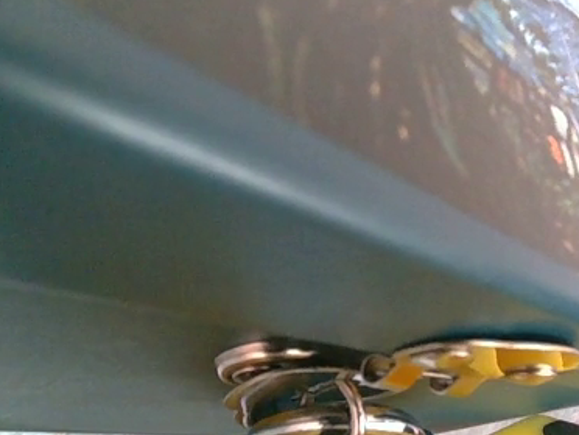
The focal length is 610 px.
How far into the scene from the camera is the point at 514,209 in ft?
0.192

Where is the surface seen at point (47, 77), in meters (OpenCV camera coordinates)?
(-0.013, -0.007, 0.034)

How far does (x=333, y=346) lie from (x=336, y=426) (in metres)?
0.010

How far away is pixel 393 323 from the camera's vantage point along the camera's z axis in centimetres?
6.1

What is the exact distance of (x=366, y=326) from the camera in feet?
0.202

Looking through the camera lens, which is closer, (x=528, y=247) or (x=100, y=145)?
(x=100, y=145)

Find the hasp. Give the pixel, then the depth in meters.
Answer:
(470, 365), 0.067 meters

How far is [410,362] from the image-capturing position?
2.61 inches

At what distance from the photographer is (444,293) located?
55 millimetres

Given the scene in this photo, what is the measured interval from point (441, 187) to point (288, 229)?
0.60 inches

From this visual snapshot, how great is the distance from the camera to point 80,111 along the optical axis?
0.035m

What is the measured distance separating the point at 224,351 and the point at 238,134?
0.131ft

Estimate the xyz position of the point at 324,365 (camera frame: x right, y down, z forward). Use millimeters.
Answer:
(4, 18, 73)

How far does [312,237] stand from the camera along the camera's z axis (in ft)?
0.148

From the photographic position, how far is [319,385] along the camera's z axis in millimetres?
75

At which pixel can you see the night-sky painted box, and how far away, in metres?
(315, 108), 0.045 metres

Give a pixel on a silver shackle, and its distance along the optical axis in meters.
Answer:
[330, 431], 0.072 meters

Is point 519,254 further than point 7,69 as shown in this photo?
Yes
